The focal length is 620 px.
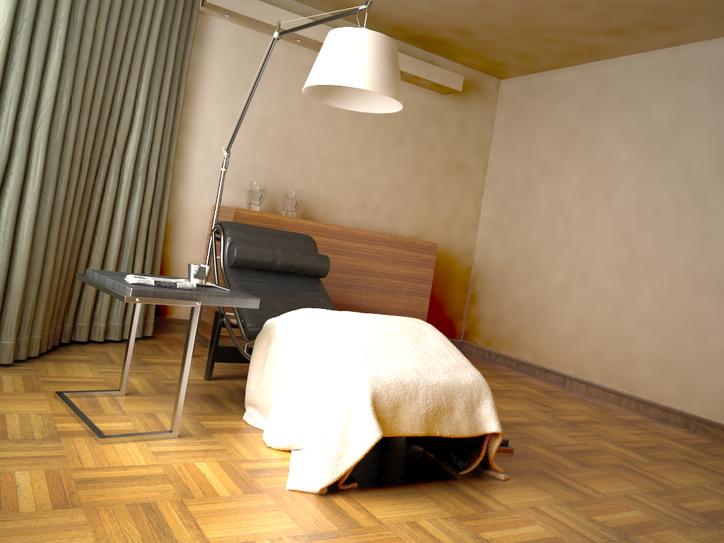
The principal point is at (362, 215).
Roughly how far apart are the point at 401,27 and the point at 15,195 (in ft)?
10.0

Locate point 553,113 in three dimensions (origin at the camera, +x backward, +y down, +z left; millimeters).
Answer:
(-5104, -832, -1563)

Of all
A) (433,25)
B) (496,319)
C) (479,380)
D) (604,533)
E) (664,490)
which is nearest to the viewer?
(604,533)

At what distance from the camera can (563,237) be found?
481 cm

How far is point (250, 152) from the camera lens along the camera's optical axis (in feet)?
14.6

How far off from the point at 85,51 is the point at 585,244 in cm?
355

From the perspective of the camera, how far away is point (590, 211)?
15.2ft

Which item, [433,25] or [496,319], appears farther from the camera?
[496,319]

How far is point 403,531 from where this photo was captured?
5.86ft

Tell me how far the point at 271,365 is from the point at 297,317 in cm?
27

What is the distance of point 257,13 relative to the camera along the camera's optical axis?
418cm

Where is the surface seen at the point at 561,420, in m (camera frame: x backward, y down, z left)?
(-3.49, 1.15, -1.12)

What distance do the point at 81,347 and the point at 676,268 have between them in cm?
362

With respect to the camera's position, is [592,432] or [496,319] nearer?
[592,432]

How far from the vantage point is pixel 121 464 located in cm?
193

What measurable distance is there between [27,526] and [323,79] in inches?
71.1

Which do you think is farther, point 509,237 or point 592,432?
point 509,237

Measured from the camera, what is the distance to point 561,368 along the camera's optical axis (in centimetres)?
464

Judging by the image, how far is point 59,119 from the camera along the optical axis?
291 centimetres

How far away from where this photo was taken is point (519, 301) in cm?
508

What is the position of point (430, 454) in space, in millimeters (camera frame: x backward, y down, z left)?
(-2509, 963, -274)

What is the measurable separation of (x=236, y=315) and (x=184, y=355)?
738 millimetres

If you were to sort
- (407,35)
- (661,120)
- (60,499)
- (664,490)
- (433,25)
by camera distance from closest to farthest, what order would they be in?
(60,499), (664,490), (661,120), (433,25), (407,35)
